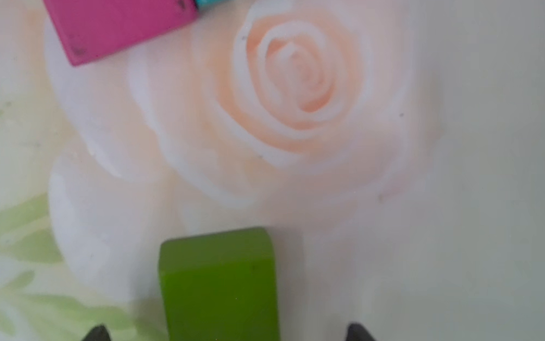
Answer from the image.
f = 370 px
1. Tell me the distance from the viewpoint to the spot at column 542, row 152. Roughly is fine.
about 0.12 meters
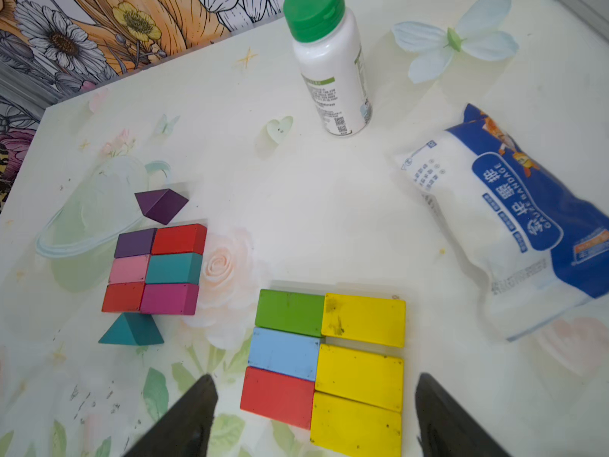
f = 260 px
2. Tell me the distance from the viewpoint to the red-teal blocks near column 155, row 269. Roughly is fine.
about 0.28 meters
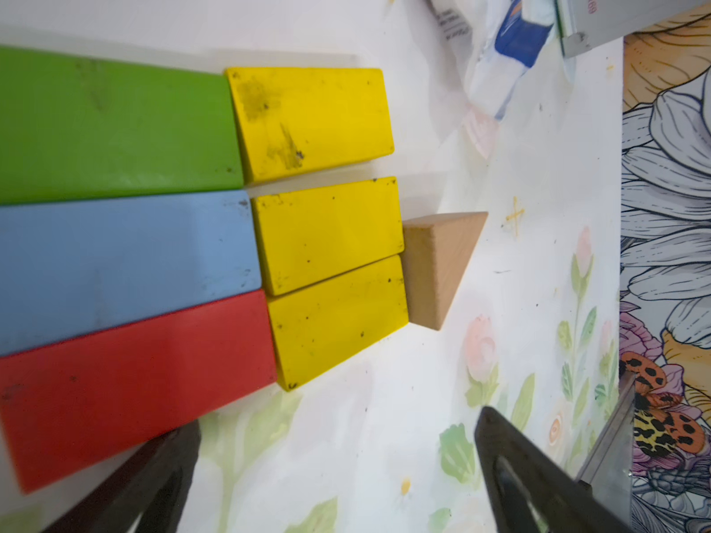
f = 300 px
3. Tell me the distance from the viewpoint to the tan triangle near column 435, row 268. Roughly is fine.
about 0.12 meters
